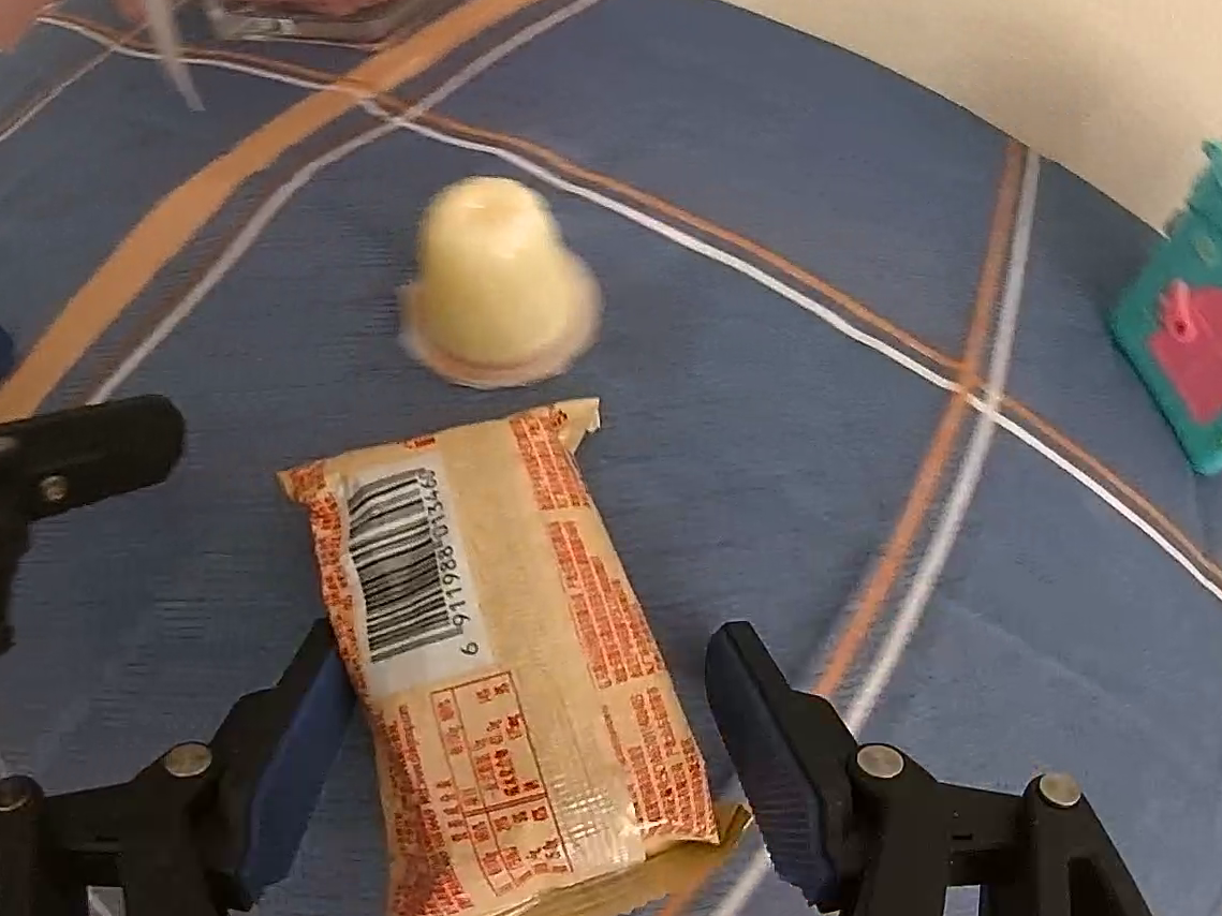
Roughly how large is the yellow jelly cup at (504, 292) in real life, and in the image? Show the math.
Actual span ≈ 4.7 cm
Edge pixels: (477, 387), (534, 190)
Span in the image = sqrt((534 - 477)^2 + (387 - 190)^2) = 205 px
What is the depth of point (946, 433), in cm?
14.0
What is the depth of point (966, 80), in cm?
20.2
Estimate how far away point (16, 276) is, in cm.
18.4
